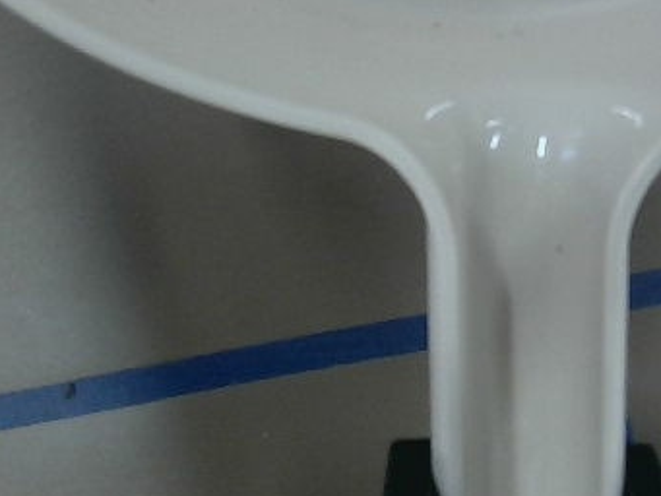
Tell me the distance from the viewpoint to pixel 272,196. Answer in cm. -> 22.6 centimetres
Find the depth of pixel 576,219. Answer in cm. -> 14.5 centimetres
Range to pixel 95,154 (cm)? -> 22.7 centimetres
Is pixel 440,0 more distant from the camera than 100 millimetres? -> yes
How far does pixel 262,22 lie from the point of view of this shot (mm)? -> 165 millimetres
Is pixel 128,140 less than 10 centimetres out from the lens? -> no
